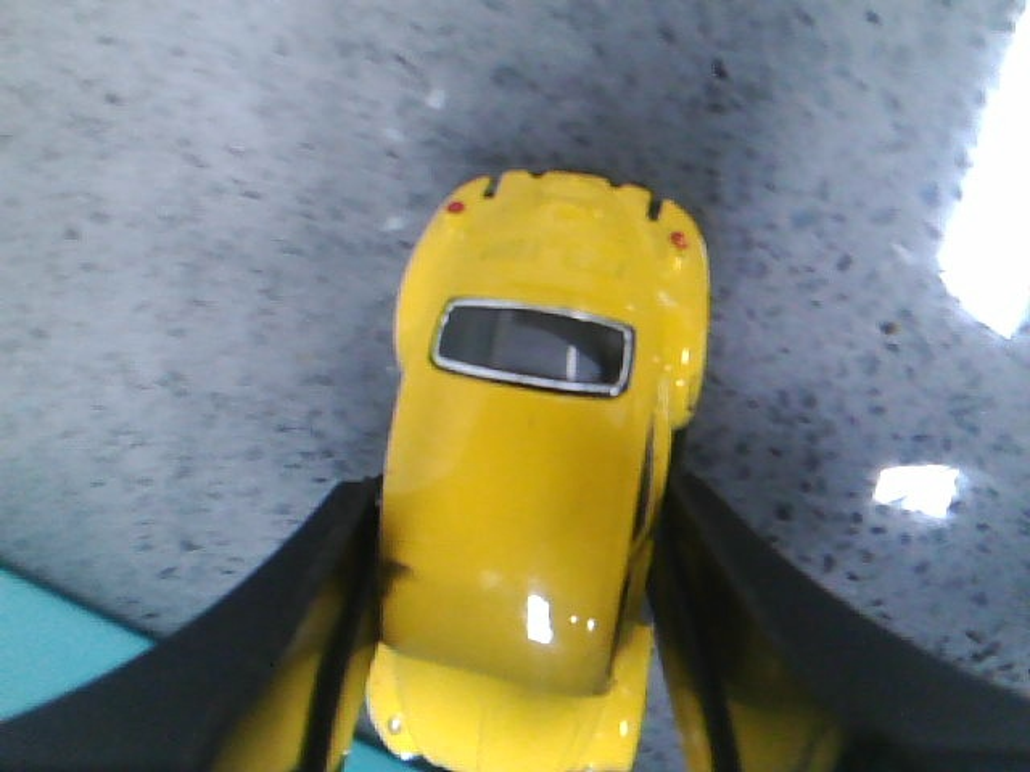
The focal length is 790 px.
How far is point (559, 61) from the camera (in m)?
0.130
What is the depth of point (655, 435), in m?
0.109
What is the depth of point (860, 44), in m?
0.115
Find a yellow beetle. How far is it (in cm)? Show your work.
Pixel: (552, 306)
Edges: (387, 461), (664, 483)
Size in pixels = sqrt((664 - 387)**2 + (483 - 461)**2) = 278 px
Actual size ~ 3.9 cm
Depth = focal length * actual size / size in pixels = 790 * 3.9 / 278 = 11.1 cm
